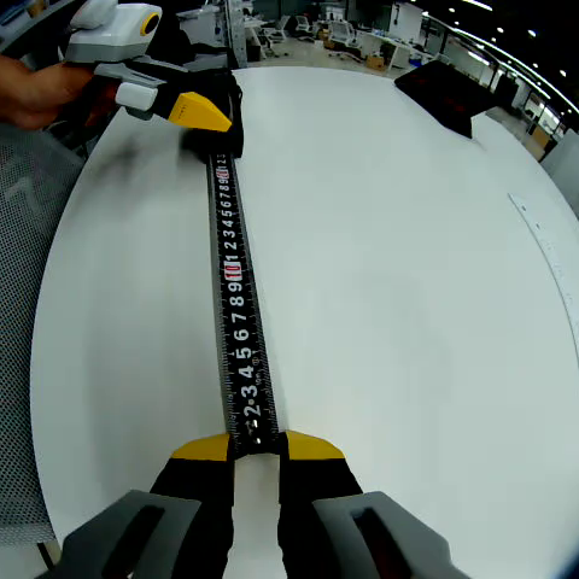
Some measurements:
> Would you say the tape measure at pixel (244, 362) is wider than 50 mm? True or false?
false
